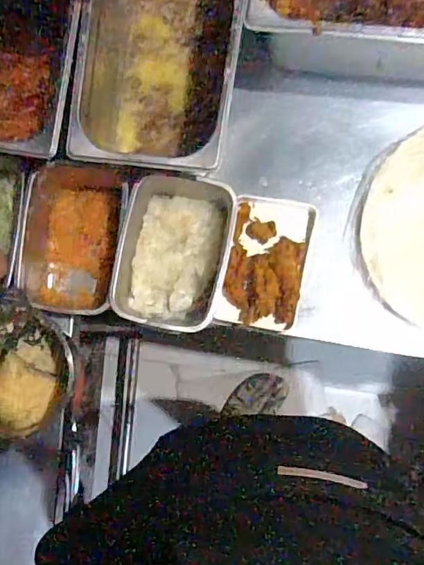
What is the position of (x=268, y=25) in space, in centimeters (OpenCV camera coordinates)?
(5.4, -26.2, 57.4)

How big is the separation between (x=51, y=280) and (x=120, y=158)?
200 millimetres

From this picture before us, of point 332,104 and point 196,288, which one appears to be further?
point 332,104

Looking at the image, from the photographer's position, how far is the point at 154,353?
1.431 m

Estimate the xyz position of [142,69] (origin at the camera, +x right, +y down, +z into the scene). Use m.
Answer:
(-0.095, -0.270, 0.682)

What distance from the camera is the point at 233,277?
2.146ft

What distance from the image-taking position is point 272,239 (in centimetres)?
66.7

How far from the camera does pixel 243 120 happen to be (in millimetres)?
708

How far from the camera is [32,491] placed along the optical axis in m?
0.683

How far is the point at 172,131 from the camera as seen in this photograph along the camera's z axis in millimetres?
673

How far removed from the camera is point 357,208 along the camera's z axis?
67.6cm

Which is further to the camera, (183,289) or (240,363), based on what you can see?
(240,363)

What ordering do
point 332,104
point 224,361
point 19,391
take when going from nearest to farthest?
point 19,391, point 332,104, point 224,361

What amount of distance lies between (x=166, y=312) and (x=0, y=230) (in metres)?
0.265

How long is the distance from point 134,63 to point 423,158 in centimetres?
38.1

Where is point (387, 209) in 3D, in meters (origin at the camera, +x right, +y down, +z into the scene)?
(0.213, -0.084, 0.661)

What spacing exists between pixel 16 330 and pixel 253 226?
35.6 cm

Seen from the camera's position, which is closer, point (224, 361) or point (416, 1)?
point (416, 1)

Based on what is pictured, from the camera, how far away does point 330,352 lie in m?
1.443

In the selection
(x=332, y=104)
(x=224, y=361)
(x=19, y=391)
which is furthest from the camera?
(x=224, y=361)

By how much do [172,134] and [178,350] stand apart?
87.2 cm

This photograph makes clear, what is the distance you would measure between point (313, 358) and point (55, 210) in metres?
0.980

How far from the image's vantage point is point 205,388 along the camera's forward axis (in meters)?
1.471
